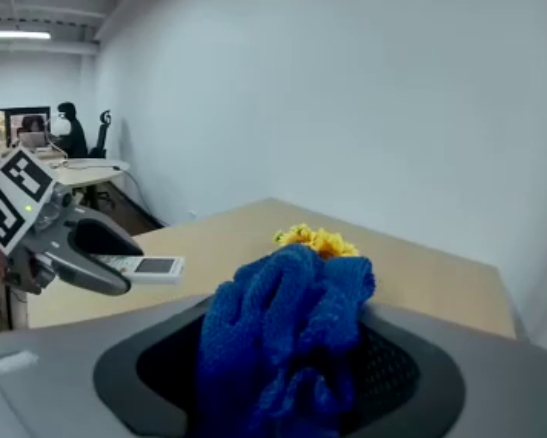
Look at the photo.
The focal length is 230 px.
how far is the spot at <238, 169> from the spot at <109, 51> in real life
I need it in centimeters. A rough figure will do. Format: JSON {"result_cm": 313}
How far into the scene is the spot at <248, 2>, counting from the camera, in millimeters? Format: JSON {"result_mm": 908}
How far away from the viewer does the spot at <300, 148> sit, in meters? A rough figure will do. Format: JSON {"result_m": 0.98}
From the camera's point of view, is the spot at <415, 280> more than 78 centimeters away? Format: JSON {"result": false}
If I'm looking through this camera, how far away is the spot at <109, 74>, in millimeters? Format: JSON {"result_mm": 2462}
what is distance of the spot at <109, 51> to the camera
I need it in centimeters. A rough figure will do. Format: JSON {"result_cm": 237}
